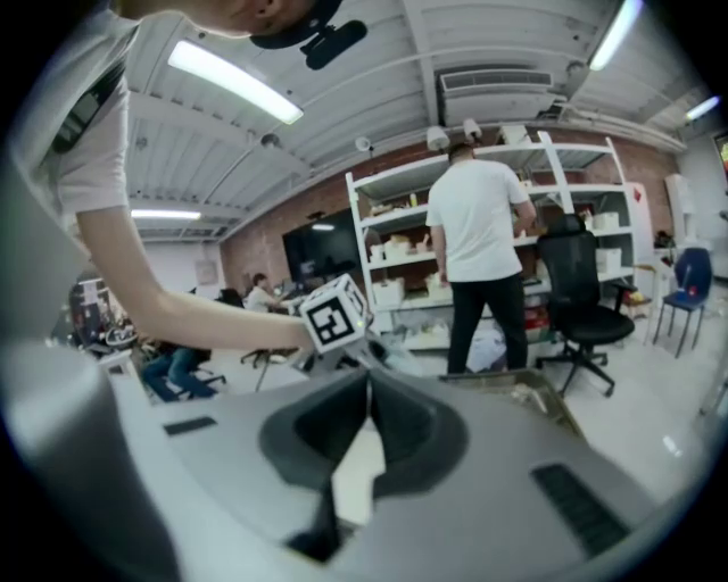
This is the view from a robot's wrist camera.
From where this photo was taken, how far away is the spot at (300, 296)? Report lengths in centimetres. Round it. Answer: It's 273 cm away.
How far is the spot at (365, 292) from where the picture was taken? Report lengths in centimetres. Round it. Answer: Looks like 252 cm.
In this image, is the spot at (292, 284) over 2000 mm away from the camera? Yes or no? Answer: Yes.
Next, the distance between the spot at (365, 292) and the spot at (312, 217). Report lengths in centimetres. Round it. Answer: approx 130 cm
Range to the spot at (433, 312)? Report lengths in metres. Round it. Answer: 2.03 m from the camera.
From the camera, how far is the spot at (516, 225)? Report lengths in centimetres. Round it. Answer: Looks like 132 cm.
